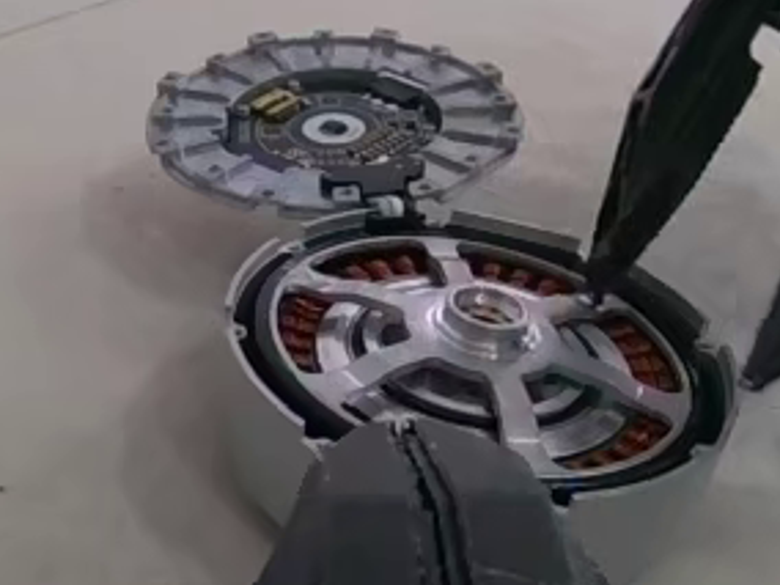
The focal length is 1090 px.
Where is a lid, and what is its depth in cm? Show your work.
Pixel: (325, 122)
Edges: (149, 123), (520, 123)
Apparent size = 520 - 149 = 371 px
Real size ~ 9.0 cm
Distance = focal length * real size / apparent size = 1090 * 9.0 / 371 = 26.4 cm
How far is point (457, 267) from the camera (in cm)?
21.5
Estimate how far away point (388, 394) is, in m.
0.19
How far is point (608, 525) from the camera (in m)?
0.17
